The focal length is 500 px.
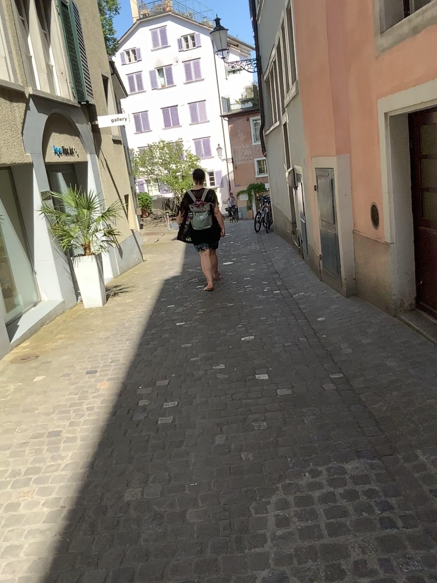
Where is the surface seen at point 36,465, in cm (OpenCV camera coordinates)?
(-99, 94, 270)

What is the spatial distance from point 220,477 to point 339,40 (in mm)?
4066

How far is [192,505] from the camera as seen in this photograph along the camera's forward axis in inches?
87.3

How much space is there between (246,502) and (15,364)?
307cm

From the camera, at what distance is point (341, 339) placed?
13.5 ft

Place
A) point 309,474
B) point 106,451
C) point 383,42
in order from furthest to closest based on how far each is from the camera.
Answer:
point 383,42, point 106,451, point 309,474

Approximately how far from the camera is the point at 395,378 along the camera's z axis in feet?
10.5

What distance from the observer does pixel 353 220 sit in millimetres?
4846

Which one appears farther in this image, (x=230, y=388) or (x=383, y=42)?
(x=383, y=42)

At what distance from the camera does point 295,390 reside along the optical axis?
327 centimetres

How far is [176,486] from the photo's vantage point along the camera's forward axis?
7.77 feet

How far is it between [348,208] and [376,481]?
3222 millimetres

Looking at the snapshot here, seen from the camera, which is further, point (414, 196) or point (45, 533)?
point (414, 196)

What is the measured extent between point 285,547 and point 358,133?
3.56 m

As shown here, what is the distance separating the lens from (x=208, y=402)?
3236mm

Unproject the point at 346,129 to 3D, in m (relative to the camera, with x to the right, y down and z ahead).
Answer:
(1.19, -1.51, 4.63)

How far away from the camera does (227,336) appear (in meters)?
4.54

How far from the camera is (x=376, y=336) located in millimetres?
3997

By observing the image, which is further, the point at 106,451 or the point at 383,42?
the point at 383,42

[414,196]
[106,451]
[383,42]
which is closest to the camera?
[106,451]

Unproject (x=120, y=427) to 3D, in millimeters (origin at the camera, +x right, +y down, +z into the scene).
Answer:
(-593, 823, 3010)

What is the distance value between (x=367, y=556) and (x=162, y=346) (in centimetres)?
290

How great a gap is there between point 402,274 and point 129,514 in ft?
9.77
